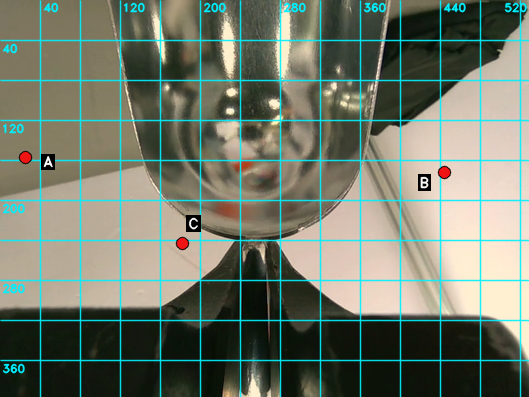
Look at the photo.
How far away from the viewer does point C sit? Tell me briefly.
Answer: Estimated at 488 mm.
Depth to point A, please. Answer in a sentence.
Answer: It's roughly 330 mm from the lens.
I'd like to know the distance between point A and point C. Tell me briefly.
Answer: ~228 mm
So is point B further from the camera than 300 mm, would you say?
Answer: Yes.
